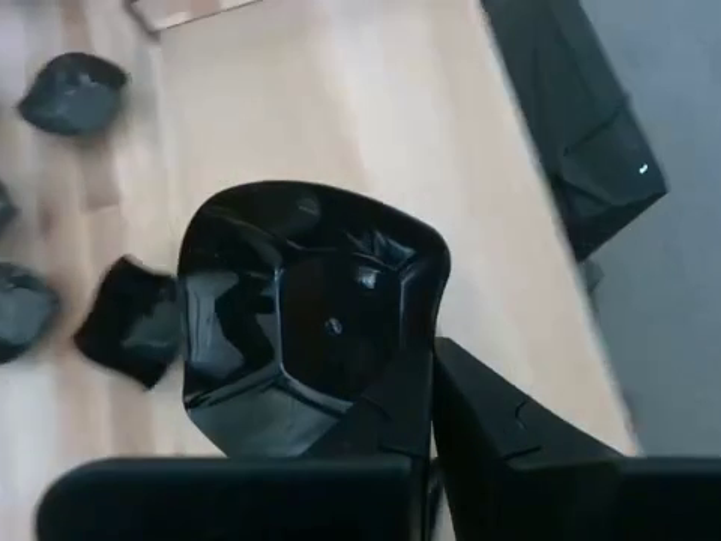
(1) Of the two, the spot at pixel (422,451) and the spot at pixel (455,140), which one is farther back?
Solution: spot at pixel (455,140)
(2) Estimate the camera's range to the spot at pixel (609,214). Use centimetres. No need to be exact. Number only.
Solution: 74
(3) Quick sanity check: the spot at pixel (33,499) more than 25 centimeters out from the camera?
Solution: yes
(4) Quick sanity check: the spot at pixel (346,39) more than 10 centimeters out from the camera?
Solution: yes
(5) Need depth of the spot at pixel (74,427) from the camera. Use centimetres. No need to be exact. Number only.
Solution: 42
